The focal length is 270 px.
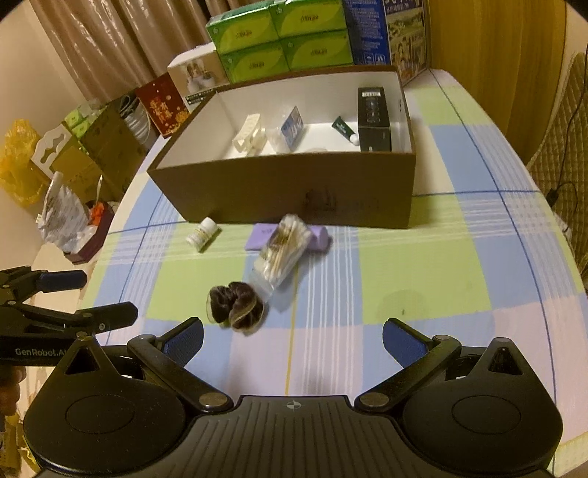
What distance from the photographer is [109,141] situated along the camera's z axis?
103.0cm

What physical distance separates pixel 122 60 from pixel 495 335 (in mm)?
1939

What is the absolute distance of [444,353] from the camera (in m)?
0.075

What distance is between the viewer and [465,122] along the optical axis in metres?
0.402

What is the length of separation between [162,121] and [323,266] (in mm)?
571

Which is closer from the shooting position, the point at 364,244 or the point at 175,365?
the point at 175,365

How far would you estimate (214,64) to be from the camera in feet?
1.537

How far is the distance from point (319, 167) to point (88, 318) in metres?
0.244

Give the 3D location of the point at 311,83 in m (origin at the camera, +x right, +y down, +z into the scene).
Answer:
(0.032, -0.295, 0.407)

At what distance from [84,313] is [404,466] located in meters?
0.185

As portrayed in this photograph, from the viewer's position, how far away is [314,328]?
28.6 cm

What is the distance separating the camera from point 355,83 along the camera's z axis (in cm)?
38.8

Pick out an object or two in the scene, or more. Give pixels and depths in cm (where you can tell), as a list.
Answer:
- white pill bottle (202,232): 37.8 cm
- blue carton (367,33): 39.3 cm
- small packet (291,127): 44.3 cm
- dark scrunchie (235,303): 28.6 cm
- purple pack (263,235)
- brown box (287,191): 31.4 cm

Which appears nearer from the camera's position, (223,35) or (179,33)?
(223,35)

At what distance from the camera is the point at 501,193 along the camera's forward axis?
1.015ft

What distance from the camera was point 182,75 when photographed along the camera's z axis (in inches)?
19.14

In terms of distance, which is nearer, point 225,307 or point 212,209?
point 225,307

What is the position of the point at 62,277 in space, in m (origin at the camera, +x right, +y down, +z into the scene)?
(-0.218, 0.022, 0.191)
